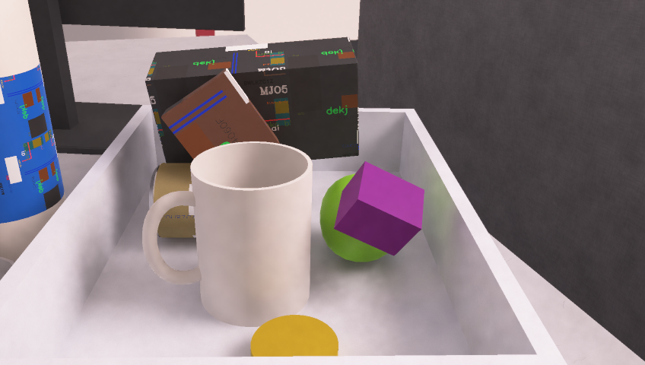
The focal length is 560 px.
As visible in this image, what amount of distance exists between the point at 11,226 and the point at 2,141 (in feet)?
0.235

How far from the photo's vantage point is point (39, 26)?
66.3cm

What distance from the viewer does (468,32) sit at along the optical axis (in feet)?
3.350

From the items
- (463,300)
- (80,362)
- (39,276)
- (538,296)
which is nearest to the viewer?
(80,362)

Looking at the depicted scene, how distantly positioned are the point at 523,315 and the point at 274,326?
158mm

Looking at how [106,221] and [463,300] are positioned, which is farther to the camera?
[106,221]

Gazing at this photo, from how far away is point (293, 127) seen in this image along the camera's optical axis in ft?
1.643

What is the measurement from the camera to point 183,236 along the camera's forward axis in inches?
19.17

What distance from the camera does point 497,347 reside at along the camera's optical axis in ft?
1.087

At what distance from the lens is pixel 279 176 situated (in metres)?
0.430

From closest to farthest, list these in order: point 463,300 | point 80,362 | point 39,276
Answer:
1. point 80,362
2. point 39,276
3. point 463,300

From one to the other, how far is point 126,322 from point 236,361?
0.164 m

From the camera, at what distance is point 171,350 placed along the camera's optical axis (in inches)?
14.71

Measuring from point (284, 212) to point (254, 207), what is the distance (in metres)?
0.021

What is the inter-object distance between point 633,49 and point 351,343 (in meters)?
0.563

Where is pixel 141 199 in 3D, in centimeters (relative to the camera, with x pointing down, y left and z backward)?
(1.7, 18.3, -56.6)

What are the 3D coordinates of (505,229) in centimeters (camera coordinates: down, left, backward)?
(8.3, -32.5, -99.3)

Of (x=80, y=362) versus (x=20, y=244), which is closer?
(x=80, y=362)

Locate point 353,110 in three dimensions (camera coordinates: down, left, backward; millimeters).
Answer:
(-64, -27, -496)

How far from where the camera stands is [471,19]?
1008 mm

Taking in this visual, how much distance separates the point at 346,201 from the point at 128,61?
82.6cm

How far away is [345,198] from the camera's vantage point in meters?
0.408
